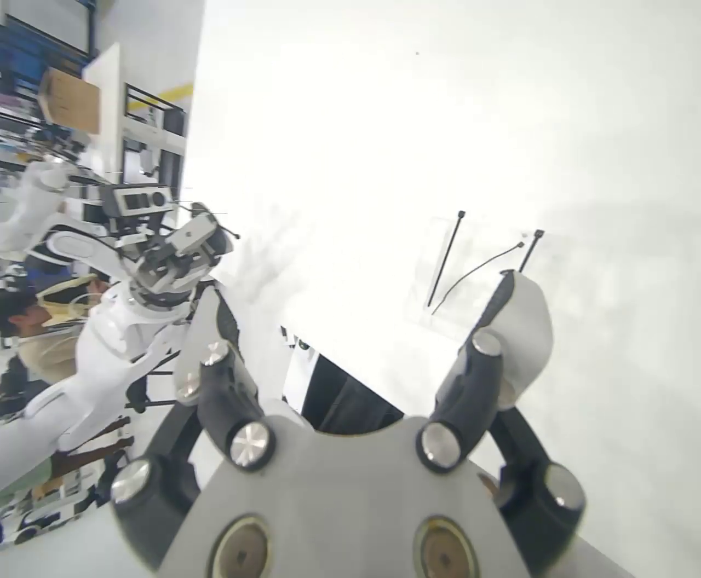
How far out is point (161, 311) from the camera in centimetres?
33.5

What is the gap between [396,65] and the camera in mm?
264

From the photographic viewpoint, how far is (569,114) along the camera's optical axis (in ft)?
0.614

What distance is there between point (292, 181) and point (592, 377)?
388 mm

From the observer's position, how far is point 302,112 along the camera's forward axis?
349 millimetres

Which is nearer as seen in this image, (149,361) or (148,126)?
(149,361)

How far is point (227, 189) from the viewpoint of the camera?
1.553 feet

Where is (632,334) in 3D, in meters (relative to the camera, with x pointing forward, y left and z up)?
(0.171, -0.192, -0.041)

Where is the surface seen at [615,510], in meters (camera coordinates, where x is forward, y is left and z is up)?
(0.174, -0.187, -0.168)

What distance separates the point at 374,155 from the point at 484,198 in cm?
13.2

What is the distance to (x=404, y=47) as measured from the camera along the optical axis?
0.258 meters

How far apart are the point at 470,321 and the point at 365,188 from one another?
184 mm

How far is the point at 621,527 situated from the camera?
0.172 metres

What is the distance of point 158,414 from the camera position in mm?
3014

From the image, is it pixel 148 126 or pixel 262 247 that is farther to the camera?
pixel 148 126

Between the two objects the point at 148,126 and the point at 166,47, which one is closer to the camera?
the point at 148,126

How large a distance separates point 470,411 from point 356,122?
0.322 m

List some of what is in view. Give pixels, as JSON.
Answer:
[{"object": "zip tie", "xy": [236, 236]}]
